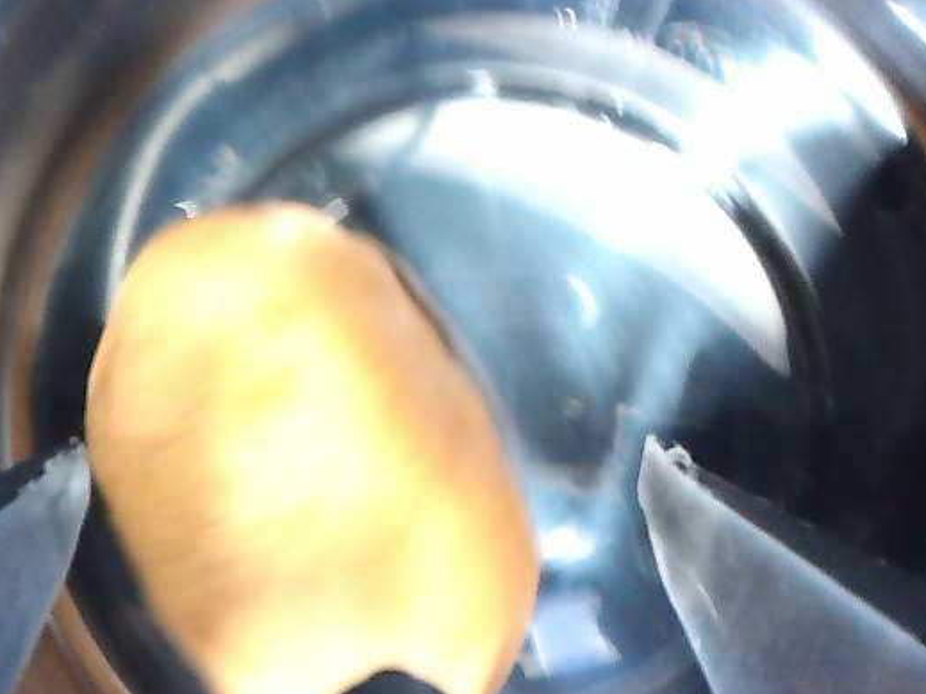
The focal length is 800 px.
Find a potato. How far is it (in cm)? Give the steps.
Position in the image: (305, 473)
Endpoints: (188, 220), (390, 665)
Span in the image = √((390 − 188)² + (665 − 220)²) = 489 px
Actual span ≈ 6.4 cm
Distance from the camera = focal length × actual span ÷ span in the image = 800 × 6.4 ÷ 489 = 10.5 cm
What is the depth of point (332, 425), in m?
0.10
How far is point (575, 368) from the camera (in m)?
0.18
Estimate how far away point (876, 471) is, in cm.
16.3
